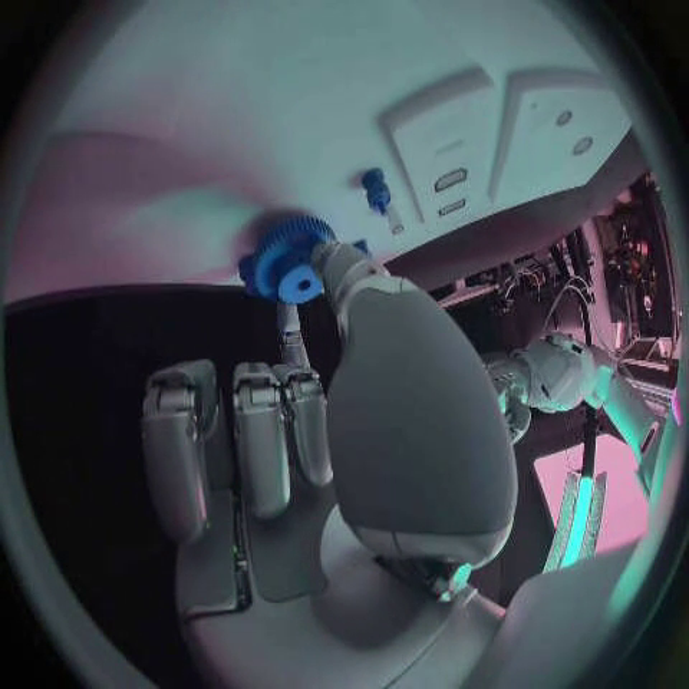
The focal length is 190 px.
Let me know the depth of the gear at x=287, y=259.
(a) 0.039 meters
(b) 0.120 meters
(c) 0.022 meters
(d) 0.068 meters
b
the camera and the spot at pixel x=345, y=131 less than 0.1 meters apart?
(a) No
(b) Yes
b
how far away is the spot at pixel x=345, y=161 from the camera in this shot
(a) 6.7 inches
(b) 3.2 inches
b
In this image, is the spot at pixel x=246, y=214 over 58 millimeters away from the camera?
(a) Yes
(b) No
a
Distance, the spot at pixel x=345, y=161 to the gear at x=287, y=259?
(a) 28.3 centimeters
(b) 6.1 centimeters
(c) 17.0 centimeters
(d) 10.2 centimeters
b
